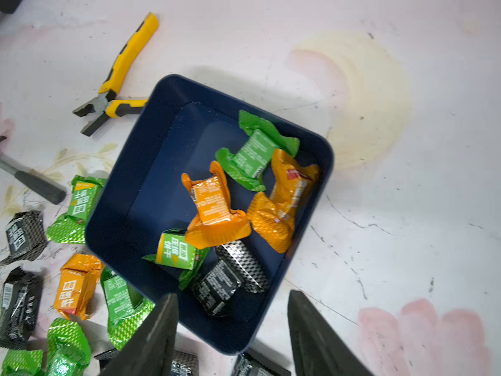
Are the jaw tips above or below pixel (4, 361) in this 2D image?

above

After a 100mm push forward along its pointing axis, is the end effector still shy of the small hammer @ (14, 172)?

yes

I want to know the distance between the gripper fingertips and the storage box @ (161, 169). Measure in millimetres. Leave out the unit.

200

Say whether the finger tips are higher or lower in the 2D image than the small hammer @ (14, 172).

lower

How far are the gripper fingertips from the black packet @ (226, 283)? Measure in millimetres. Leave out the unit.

123

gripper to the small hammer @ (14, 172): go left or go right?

left

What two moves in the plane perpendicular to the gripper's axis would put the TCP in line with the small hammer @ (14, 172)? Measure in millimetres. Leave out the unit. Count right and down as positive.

-305, 30

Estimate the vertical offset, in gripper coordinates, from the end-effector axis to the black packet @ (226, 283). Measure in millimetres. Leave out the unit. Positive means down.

89

